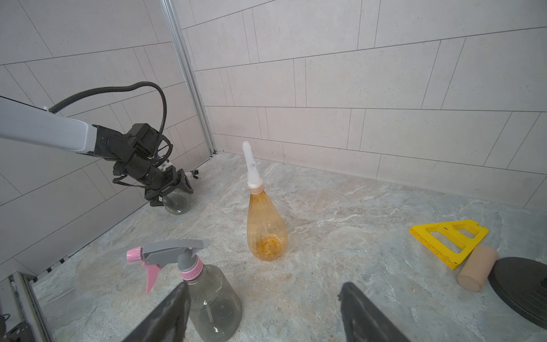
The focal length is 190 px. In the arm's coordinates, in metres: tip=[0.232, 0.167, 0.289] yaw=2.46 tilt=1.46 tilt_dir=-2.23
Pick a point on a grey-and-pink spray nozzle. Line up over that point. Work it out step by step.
Grey-and-pink spray nozzle: at (156, 254)
Where the gripper would land: below the picture
Error right in the picture ≈ -0.150 m
Error up in the picture ≈ 0.099 m
Picture right, in the arm's axes = (cos(yaw), sin(yaw)) = (cos(2.46), sin(2.46)) = (-0.777, 0.630)
Picture up, in the arm's axes = (-sin(yaw), cos(yaw)) = (-0.630, -0.777)
Move = error right · picture right + error up · picture up = -0.150 · (-0.777, 0.630) + 0.099 · (-0.630, -0.777) = (0.054, -0.171) m
Goal = tip + move = (0.232, 0.167) + (0.054, -0.171) = (0.286, -0.004) m
Length of the move = √(0.054² + (-0.171)²) = 0.179 m
Lined up to begin with (within 0.02 m)? 0.179 ≥ 0.02, so no
